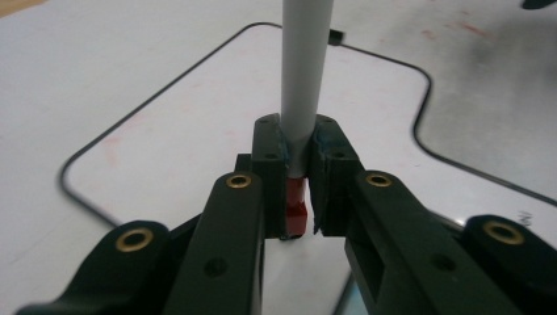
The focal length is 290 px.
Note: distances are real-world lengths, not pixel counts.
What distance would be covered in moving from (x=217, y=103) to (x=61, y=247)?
0.11 m

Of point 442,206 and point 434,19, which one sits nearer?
point 442,206

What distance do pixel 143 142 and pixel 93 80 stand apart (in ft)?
0.28

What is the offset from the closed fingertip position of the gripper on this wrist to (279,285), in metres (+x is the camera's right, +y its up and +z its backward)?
(-0.005, -0.058, -0.011)

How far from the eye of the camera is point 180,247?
0.07m

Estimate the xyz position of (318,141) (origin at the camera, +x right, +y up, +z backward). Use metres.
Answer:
(0.013, 0.006, -0.095)

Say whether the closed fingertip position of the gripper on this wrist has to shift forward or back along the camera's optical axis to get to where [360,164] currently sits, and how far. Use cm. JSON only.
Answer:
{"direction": "back", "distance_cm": 2.4}

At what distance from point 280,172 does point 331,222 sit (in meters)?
0.02

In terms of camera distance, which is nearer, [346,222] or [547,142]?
[346,222]

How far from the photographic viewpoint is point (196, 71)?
0.21 metres

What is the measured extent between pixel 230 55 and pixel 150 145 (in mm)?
102

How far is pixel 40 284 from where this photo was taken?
0.394 feet

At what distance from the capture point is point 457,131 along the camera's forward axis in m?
0.18

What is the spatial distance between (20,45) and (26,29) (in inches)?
1.09

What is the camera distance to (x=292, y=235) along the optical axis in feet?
0.42

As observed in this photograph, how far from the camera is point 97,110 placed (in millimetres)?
188

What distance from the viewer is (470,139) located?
0.18 m

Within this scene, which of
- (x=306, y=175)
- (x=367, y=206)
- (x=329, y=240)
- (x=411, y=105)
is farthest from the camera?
(x=411, y=105)

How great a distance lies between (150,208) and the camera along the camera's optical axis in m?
0.14

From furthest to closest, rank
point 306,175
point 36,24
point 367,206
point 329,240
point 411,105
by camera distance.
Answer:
point 36,24 > point 411,105 > point 329,240 > point 306,175 > point 367,206

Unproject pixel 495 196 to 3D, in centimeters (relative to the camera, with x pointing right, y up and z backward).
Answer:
(11.3, -2.0, -14.8)

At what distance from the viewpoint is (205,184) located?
0.15m

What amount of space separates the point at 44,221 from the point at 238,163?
11.4 centimetres

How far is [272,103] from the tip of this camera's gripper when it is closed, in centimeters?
8.9

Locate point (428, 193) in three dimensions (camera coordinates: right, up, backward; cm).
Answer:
(7.8, -1.9, -14.8)

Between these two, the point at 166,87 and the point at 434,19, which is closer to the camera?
the point at 166,87

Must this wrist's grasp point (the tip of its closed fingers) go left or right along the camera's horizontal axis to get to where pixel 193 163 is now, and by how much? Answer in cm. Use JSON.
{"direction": "left", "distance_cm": 5.2}
